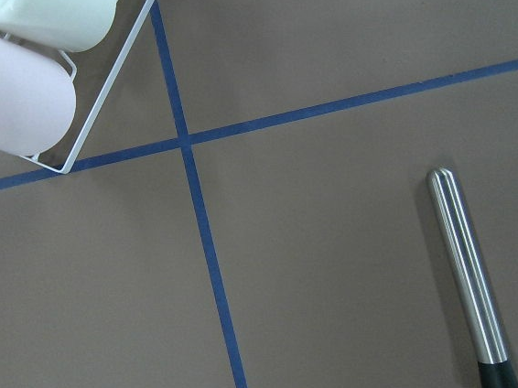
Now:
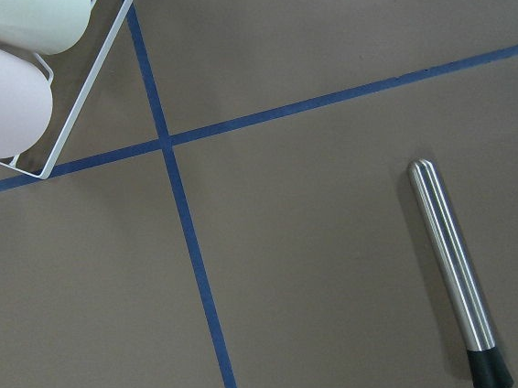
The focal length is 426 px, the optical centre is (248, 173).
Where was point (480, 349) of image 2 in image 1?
[492, 362]
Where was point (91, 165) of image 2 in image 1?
[110, 161]
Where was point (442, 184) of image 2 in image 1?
[461, 194]
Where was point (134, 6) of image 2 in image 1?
[157, 1]
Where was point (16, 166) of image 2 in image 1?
[39, 160]
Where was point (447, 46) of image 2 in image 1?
[474, 52]
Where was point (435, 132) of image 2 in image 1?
[457, 140]
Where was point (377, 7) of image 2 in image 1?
[404, 10]
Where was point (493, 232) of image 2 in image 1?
[512, 244]
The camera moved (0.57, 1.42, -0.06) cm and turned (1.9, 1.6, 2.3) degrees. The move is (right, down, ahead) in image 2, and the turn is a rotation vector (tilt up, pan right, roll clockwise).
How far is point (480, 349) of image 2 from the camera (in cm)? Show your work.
Same point in image 1: (492, 362)
Lens distortion: small
Without the rotation = (492, 362) rotated by (-1.9, -1.6, -2.3) degrees = (488, 366)
Shift in y = 366 - 349 = 17 px
Pixels from centre = 366 - 173 = 193 px
Depth = (focal length * move down - pixels from centre * move ahead) / shift = (426 * 1.42 - 193 * (-0.06)) / 17 = (604.92 - (-11.58)) / 17 = 616.5 / 17 = 36.3 cm
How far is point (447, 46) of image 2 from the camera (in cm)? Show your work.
Same point in image 1: (474, 52)
Lens distortion: small
Without the rotation = (474, 52) rotated by (-1.9, -1.6, -2.3) degrees = (452, 60)
Shift in y = 60 - 46 = 14 px
Pixels from centre = 60 - 173 = -113 px
Depth = (focal length * move down - pixels from centre * move ahead) / shift = (426 * 1.42 - (-113) * (-0.06)) / 14 = (604.92 - 6.78) / 14 = 598.14 / 14 = 42.7 cm
